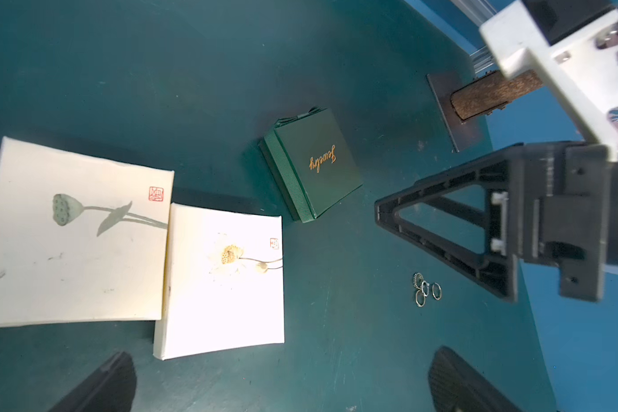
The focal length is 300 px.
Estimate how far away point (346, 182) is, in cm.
29.3
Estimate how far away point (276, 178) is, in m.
0.284
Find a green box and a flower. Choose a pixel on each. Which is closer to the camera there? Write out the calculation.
Green box: at (304, 146), depth ≈ 27.2 cm
Flower: at (67, 206), depth ≈ 16.1 cm
Compare the depths: 16.1 < 27.2
Answer: flower
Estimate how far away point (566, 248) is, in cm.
13.3
